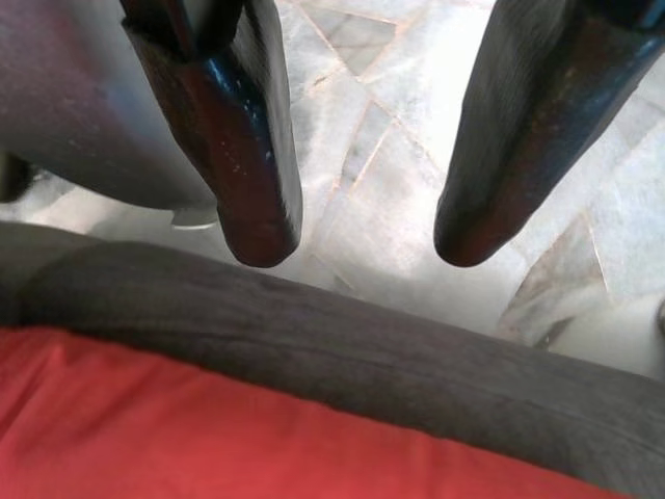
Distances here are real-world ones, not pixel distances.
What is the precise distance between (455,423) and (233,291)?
0.162 meters

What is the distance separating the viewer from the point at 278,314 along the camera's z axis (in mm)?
269

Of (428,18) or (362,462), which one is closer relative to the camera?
(362,462)

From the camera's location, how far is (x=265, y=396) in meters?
0.166

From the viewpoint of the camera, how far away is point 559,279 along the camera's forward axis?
0.675 meters

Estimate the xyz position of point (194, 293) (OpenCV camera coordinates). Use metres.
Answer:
(-0.088, 0.026, 0.254)

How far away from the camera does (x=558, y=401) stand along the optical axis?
11.28 inches

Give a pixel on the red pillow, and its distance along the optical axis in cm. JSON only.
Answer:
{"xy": [207, 438], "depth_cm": 13.8}

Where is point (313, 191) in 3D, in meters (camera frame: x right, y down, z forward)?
(-0.035, -0.090, 0.620)

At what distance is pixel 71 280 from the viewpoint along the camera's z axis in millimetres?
228

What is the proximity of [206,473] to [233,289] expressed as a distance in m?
0.156

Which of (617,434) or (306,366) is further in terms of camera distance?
(617,434)

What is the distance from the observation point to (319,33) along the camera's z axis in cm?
60.1

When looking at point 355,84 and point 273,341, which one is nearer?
point 273,341

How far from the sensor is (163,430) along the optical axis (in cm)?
13.4

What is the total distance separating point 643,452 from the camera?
280mm

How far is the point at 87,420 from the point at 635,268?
81.0cm

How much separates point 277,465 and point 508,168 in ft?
0.405
